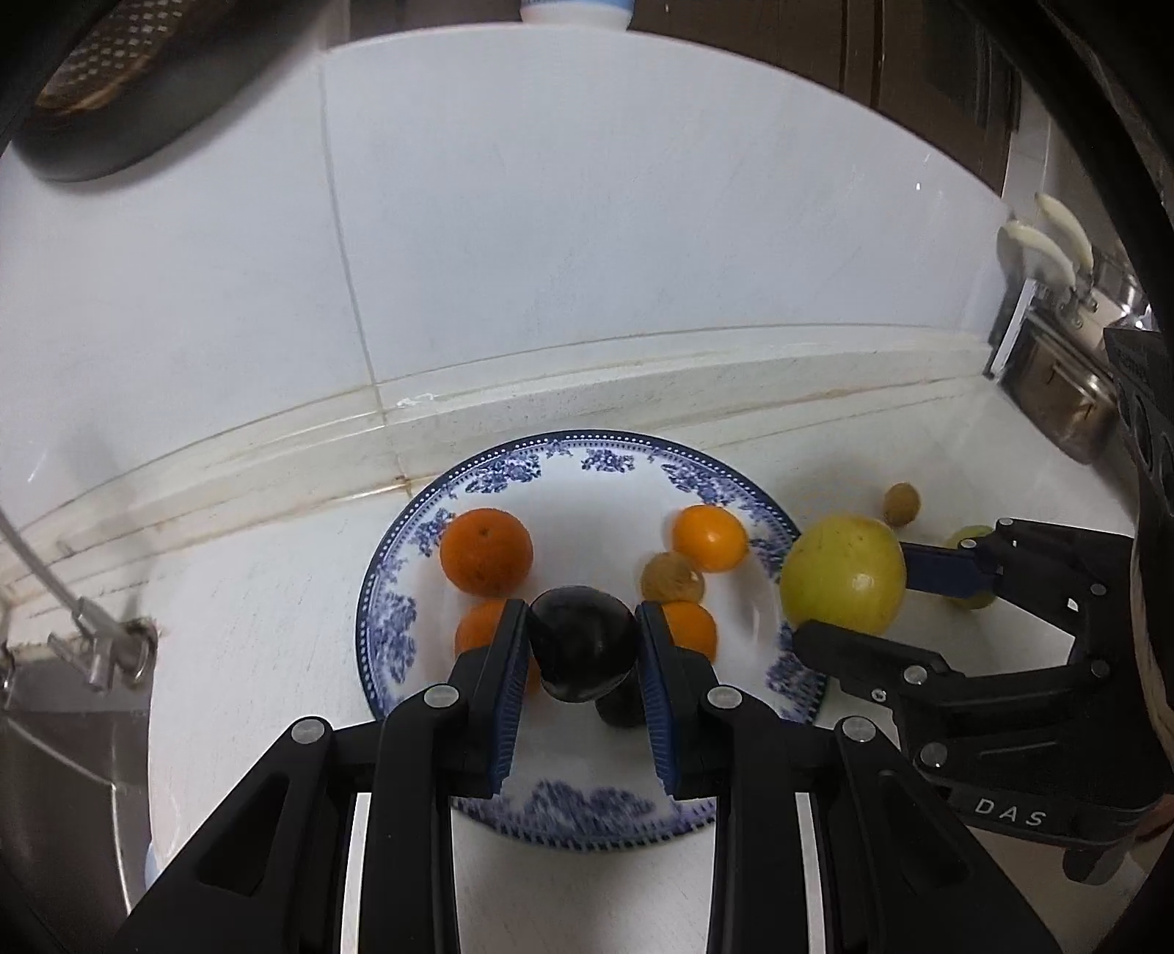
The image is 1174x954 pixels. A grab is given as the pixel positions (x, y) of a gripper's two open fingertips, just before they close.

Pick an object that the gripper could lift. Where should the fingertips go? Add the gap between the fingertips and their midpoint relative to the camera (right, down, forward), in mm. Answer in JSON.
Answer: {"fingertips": [[858, 495], [933, 529]], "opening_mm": 60, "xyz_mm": [200, 10, 235]}

